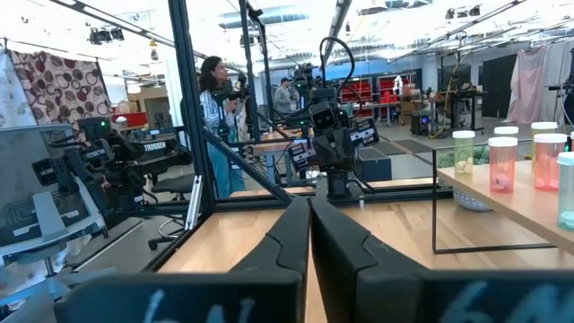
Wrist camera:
[request] How far does the point at <396, 75> lie from the point of view of this shot? No need to be exact. Tell me briefly.
[reply] About 5.0 m from the camera.
[request] How far off is the point at <488, 13> from whoever took this picture? No need to be exact. Answer in a sentence.
[reply] It's 4.7 m away.
[request] how far behind the point at <1, 49>, depth-wise, is the point at <546, 38>? No need to be exact. Tell me briefly.
[reply] Roughly 2.8 m.
